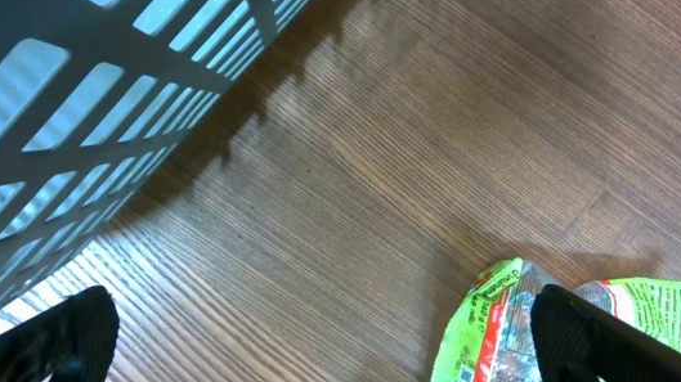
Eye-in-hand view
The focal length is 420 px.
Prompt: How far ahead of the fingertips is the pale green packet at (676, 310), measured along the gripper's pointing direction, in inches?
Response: That'd be 5.0 inches.

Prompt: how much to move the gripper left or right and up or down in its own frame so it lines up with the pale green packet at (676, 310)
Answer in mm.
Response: Shift 225 millimetres to the right and 131 millimetres down.

